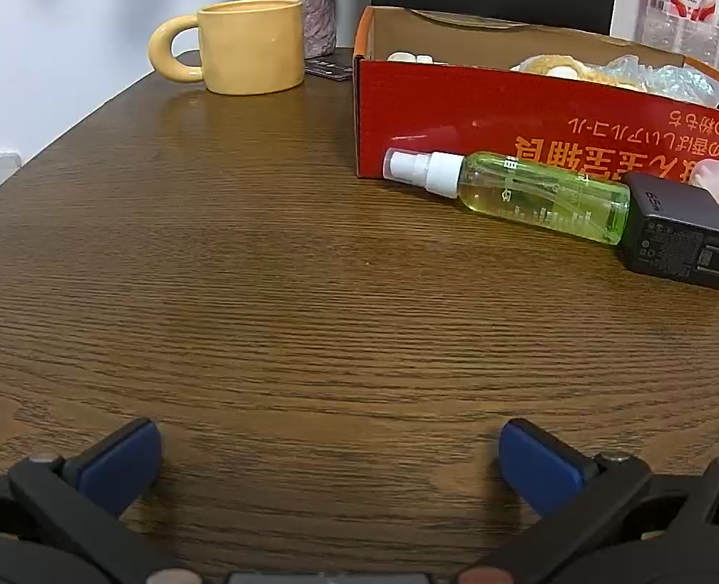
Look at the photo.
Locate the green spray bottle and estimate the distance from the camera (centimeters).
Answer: (530, 193), 24.7 centimetres
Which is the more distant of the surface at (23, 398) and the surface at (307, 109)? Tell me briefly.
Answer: It would be the surface at (307, 109).
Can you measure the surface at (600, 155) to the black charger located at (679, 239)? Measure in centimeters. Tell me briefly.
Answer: About 7.9 centimetres apart.
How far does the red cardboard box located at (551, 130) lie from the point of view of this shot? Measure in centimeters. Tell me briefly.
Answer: Its depth is about 26.9 centimetres.
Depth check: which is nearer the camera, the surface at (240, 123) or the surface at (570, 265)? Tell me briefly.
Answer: That would be the surface at (570, 265).
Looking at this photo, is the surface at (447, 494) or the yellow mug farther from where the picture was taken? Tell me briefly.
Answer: I think the yellow mug.
